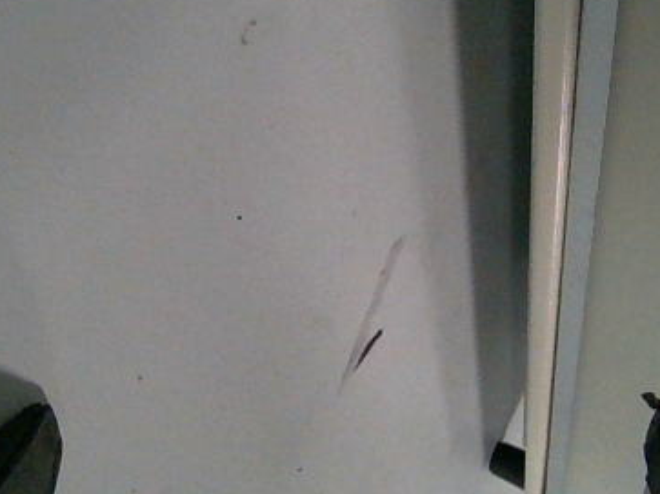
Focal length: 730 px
Q1. Which side of the fingers is the small dark scratch at [370, 347] on, and how far over?
A1. Right by 1.7cm

Q2. Forward gap along the gripper's pointing direction between gripper tips and the small dark scratch at [370, 347]?
A2. 7.2cm

